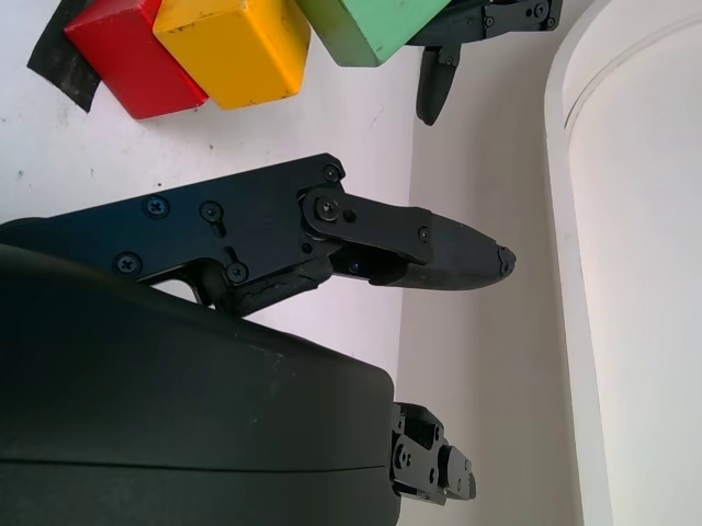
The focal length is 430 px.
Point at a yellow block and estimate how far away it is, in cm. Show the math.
Pixel: (242, 48)
Opposite edges: (173, 54), (306, 54)
Size in pixels = 306 - 173 = 133 px
Physical size ≈ 5.8 cm
Depth = focal length · physical size / size in pixels = 430 · 5.8 / 133 = 18.8 cm
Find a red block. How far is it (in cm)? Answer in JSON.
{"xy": [111, 33], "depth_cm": 18.7}
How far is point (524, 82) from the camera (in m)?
0.776
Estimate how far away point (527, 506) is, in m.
0.499
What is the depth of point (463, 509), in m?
0.525
